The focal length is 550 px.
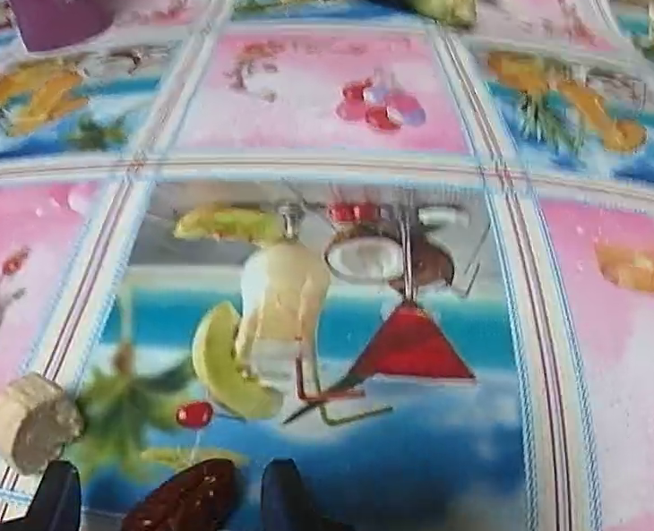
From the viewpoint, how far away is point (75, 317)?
6.19 inches

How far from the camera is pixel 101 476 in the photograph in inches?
4.80

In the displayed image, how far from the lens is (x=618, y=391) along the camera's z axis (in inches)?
5.71

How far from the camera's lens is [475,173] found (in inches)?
8.28

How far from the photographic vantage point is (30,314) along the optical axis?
0.16m

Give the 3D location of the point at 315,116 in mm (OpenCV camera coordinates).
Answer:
(-3, -65, 236)

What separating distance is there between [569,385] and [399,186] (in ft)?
0.30

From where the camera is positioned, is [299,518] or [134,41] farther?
[134,41]

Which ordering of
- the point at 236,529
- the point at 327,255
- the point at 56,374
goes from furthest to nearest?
1. the point at 327,255
2. the point at 56,374
3. the point at 236,529

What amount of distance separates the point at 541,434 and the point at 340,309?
6.8cm

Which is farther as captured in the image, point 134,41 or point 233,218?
point 134,41

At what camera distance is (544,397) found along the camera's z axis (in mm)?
143

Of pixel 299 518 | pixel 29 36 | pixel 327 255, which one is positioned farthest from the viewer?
pixel 29 36

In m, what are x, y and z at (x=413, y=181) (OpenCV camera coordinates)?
(0.033, -0.031, 0.205)

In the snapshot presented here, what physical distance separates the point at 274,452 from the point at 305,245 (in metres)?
0.07

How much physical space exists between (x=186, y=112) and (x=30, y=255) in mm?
102

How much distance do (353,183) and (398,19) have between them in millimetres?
183

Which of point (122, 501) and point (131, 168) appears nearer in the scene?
point (122, 501)

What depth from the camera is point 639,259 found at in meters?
0.18

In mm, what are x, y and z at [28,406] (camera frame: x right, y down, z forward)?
(-69, 33, 111)

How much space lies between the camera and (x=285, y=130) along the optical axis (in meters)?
0.23

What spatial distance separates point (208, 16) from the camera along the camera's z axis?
33.5 centimetres

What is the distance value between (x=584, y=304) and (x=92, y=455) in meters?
0.15
